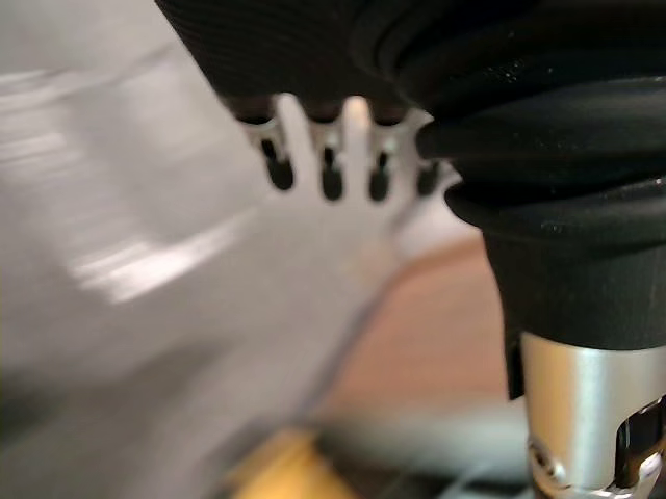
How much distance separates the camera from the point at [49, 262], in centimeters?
47.6 cm

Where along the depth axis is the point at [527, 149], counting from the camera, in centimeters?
6.4 cm

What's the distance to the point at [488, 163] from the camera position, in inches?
2.7 in

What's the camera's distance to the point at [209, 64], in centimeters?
8.8 cm

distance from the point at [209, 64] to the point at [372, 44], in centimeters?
4.9 cm

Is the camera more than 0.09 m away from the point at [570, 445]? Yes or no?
yes

